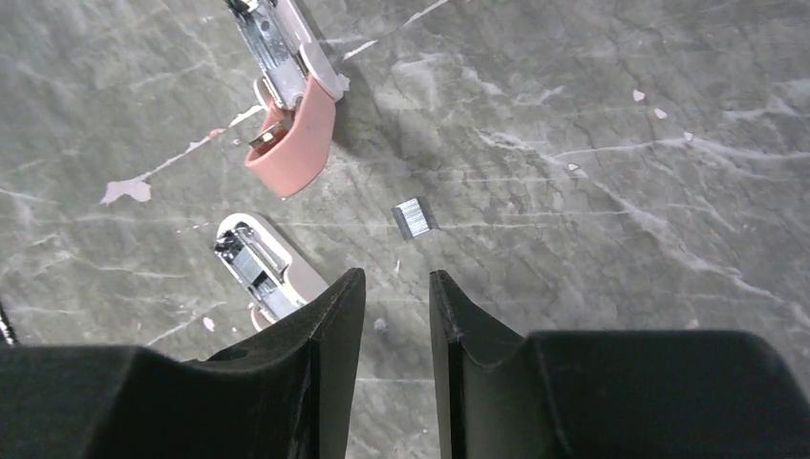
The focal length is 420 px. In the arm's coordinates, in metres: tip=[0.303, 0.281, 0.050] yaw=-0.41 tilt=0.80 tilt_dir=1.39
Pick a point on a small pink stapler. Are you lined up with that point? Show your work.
Small pink stapler: pixel (293, 167)
Going straight down, the gripper lands at: (420, 260)
Gap right in the image: about -0.024 m
Gap up in the image: about 0.040 m
Image right, in the arm's axes = (cos(yaw), sin(yaw)) = (cos(-0.41), sin(-0.41)) = (0.917, -0.399)
Image up, in the arm's axes = (-sin(yaw), cos(yaw)) = (0.399, 0.917)
Move = gap right * image right + gap up * image up = -0.024 * (0.917, -0.399) + 0.040 * (0.399, 0.917) = (-0.006, 0.046) m
Goal = tip + move = (0.303, 0.281) + (-0.006, 0.046) = (0.297, 0.327) m
Distance to move = sqrt((-0.006)^2 + 0.046^2) = 0.046 m
Lined up (within 0.02 m)? 0.046 >= 0.02, so no
